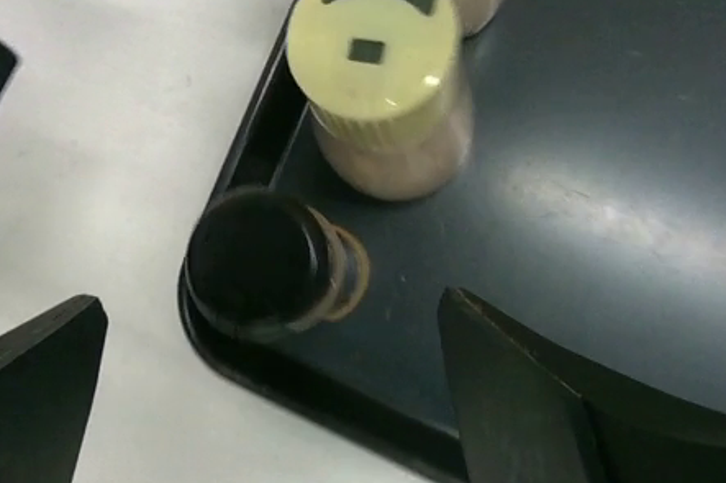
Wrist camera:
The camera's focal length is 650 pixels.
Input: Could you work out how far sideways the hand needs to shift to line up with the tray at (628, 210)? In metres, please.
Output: right 0.140
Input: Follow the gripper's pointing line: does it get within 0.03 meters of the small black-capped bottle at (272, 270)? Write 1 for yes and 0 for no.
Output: 1
